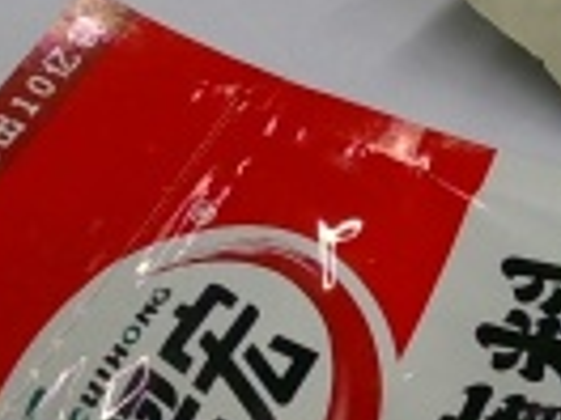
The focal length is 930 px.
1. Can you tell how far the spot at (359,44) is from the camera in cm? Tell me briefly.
Roughly 22.0 centimeters from the viewpoint.
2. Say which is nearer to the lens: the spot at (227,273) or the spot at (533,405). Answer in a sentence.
The spot at (533,405) is the nearer one.
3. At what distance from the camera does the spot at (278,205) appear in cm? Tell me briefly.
About 18.5 centimeters.
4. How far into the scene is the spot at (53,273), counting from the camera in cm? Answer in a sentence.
I'd say 17.7 centimeters.
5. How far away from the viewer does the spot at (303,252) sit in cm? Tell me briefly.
Estimated at 17.8 centimeters.
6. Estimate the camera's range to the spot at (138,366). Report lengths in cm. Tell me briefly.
Around 16.5 centimeters.
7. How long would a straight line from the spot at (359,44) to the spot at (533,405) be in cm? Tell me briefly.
Around 10.2 centimeters, point to point.
